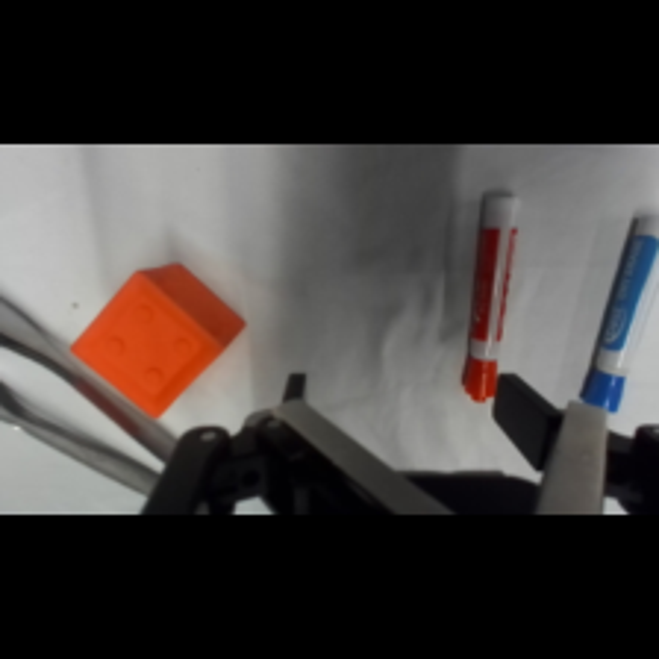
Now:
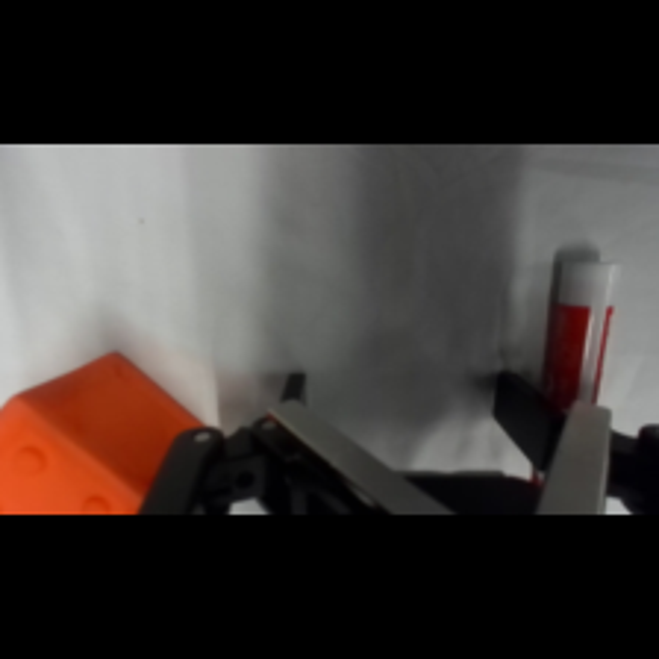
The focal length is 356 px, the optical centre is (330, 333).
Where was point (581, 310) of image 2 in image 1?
[494, 230]
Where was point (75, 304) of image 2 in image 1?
[149, 229]
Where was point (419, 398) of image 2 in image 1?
[388, 298]
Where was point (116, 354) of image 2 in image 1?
[178, 264]
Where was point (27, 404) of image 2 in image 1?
[145, 276]
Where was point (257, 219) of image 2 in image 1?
[275, 168]
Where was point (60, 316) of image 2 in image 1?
[139, 237]
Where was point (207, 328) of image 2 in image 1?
[241, 246]
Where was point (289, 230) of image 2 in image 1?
[298, 176]
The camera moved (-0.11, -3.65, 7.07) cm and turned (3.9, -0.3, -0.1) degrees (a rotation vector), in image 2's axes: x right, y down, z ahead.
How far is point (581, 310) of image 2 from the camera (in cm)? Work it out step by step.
In image 1: (494, 230)
Lens distortion: small
Without the rotation = (494, 230) rotated by (-3.9, 0.3, 0.1) degrees = (494, 256)
Parallax in x = 494 - 581 = -87 px
Pixels from centre = 494 - 330 = 164 px
Depth = (focal length * move right - pixels from centre * move ahead) / parallax = (356 * (-0.11) - 164 * 7.07) / (-87) = (-39.16 - 1159.48) / (-87) = -1198.64 / (-87) = 13.8 cm
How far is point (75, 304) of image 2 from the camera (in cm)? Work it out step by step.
In image 1: (149, 229)
Lens distortion: small
Without the rotation = (149, 229) rotated by (-3.9, 0.3, 0.1) degrees = (155, 255)
Parallax in x = 155 - 75 = 80 px
Pixels from centre = 155 - 330 = -175 px
Depth = (focal length * move right - pixels from centre * move ahead) / parallax = (356 * (-0.11) - (-175) * 7.07) / 80 = (-39.16 - (-1237.25)) / 80 = 1198.09 / 80 = 15.0 cm
